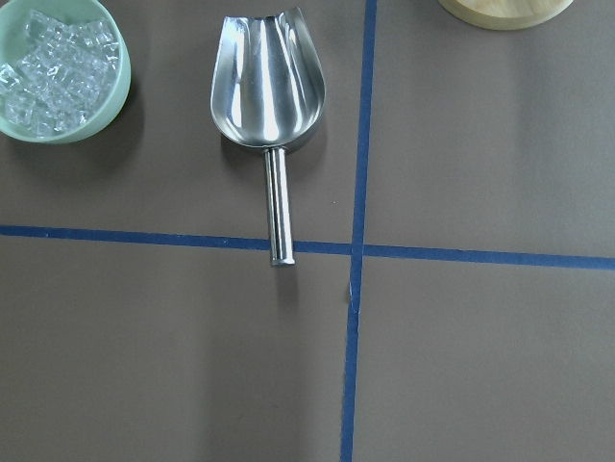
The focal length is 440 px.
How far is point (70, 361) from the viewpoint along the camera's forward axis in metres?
0.400

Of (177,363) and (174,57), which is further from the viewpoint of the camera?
(174,57)

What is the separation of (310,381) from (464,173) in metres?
0.224

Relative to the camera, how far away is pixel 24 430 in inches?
15.62

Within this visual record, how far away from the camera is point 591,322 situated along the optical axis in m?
0.369

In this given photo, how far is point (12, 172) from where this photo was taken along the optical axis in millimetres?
422

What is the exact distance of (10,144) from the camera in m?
0.425

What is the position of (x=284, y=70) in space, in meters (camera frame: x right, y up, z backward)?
(-0.021, 0.138, -0.386)

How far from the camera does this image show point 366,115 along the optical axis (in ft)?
1.313

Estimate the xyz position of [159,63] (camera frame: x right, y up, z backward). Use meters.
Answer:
(-0.142, 0.158, -0.421)

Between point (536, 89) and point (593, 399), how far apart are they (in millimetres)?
267

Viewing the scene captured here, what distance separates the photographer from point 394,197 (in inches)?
15.41

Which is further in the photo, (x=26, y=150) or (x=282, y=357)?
(x=26, y=150)

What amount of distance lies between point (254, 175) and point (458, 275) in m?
0.200

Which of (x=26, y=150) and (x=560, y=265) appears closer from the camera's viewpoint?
(x=560, y=265)

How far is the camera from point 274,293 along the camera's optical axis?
392mm

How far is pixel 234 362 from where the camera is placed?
0.388 meters

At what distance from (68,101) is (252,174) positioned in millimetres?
168

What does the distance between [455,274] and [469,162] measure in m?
0.099

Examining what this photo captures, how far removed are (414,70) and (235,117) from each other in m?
0.166

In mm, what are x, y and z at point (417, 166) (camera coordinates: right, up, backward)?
(96, 56, -392)
